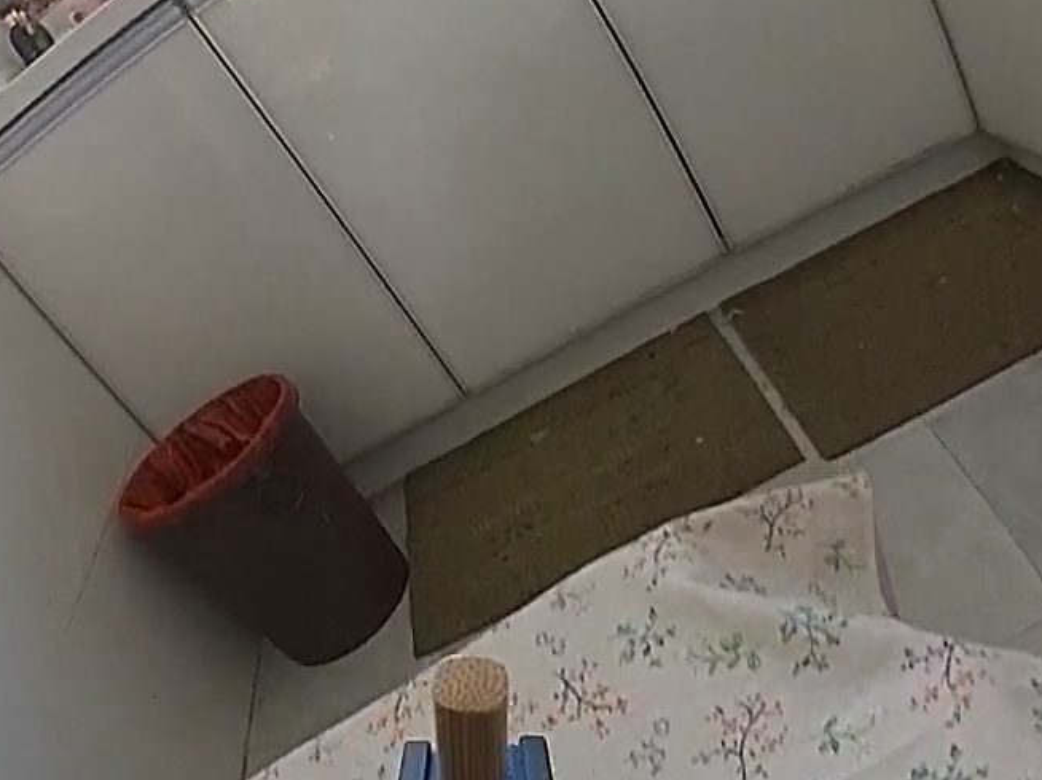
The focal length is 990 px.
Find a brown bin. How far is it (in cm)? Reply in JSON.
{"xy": [239, 492], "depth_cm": 103.7}
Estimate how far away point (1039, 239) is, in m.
1.019
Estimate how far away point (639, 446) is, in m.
1.174
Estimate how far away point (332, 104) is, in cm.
105.6
